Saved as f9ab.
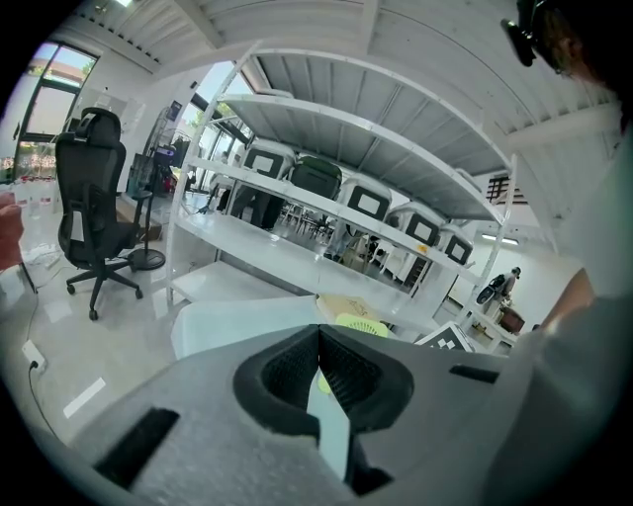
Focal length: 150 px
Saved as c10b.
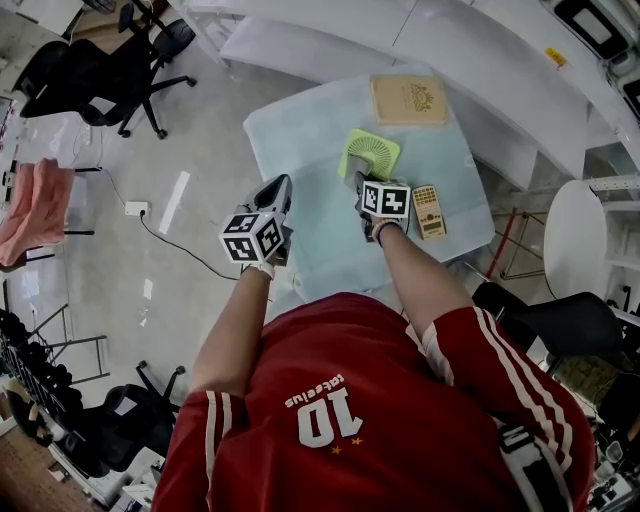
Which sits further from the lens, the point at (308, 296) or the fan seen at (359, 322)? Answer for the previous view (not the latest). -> the point at (308, 296)
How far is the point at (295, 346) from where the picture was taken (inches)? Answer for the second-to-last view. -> 3.1 inches
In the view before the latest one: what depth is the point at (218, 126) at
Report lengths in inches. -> 129.8 inches
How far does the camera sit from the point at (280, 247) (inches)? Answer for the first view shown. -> 40.2 inches
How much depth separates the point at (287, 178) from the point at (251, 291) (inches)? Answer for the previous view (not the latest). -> 13.9 inches
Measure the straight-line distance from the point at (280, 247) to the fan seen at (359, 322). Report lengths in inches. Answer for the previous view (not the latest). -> 32.3 inches
